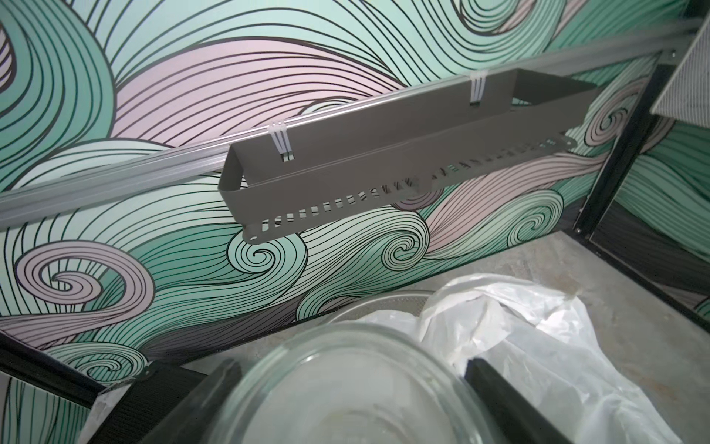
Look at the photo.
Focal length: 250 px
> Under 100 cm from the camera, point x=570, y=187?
yes
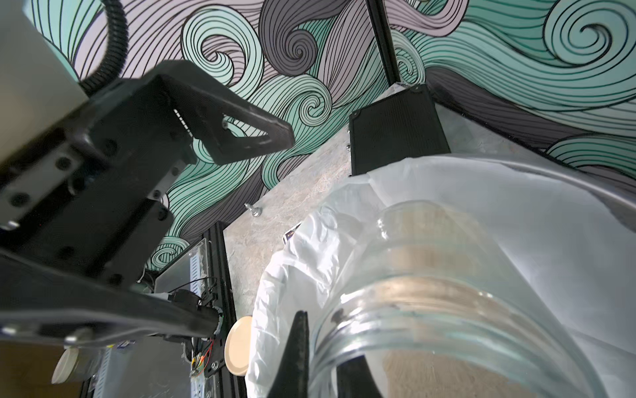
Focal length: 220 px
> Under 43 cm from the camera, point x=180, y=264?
no
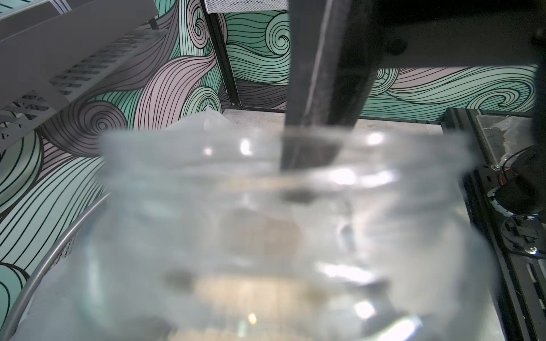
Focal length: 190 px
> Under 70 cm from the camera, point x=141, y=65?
yes
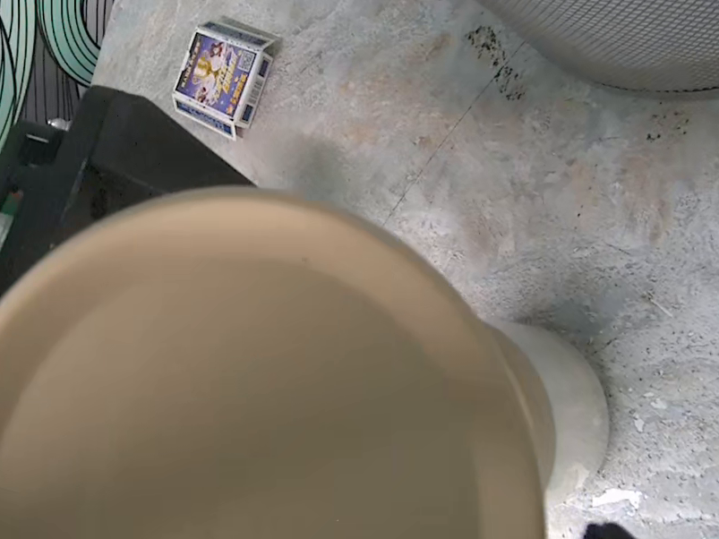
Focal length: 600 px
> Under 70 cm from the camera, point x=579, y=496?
yes
